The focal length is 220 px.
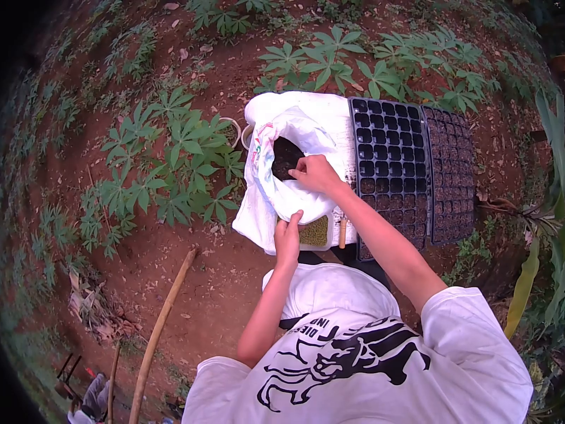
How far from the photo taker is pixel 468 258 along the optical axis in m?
1.003

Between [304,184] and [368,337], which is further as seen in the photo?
[304,184]

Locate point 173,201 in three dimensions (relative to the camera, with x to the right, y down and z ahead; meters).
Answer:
(-0.473, -0.047, 0.855)

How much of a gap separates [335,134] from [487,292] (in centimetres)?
211.6

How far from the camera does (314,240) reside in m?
0.636

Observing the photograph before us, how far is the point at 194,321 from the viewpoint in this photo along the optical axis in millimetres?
1503

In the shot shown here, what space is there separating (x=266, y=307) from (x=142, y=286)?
161.9 centimetres

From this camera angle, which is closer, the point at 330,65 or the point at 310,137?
the point at 310,137

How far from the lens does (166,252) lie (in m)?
1.432

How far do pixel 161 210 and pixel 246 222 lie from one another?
0.426 m

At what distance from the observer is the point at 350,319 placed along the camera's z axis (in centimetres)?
35.8

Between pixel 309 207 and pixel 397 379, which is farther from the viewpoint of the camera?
pixel 309 207

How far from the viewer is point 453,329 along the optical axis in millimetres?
167

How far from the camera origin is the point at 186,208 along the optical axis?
3.215 feet

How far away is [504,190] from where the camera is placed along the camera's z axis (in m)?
1.376

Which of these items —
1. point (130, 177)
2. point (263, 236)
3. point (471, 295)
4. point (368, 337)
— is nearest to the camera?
point (471, 295)

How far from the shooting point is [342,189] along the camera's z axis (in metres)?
0.431

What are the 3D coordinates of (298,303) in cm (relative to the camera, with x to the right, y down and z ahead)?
(3.1, 19.9, 44.3)

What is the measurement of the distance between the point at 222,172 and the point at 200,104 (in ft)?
1.714

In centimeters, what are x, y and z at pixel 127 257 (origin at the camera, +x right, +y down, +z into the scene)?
(-124.8, 33.9, 137.8)

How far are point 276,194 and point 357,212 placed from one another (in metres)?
0.175

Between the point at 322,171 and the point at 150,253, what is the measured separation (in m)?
1.527

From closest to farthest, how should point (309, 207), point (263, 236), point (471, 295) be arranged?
point (471, 295) < point (309, 207) < point (263, 236)
